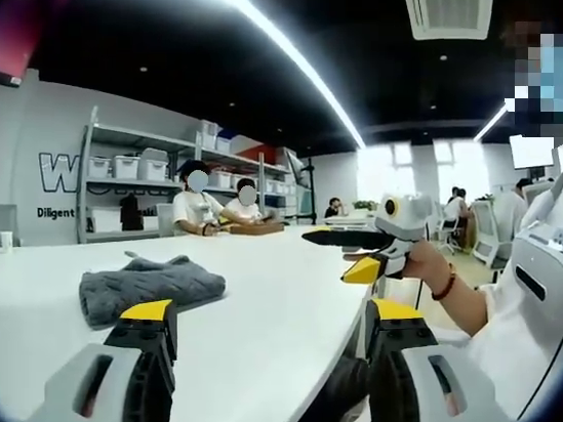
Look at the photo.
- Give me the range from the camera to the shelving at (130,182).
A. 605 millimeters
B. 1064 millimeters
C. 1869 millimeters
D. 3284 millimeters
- C.
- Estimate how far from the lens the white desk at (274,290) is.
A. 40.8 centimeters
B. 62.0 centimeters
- A.
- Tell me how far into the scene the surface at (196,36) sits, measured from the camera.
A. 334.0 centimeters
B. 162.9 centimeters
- B.
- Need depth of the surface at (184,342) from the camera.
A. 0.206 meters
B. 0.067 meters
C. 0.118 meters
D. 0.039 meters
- A.
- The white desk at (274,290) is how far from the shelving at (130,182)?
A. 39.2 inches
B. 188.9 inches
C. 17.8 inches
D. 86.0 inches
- D.
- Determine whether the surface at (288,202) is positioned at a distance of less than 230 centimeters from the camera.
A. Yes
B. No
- B.
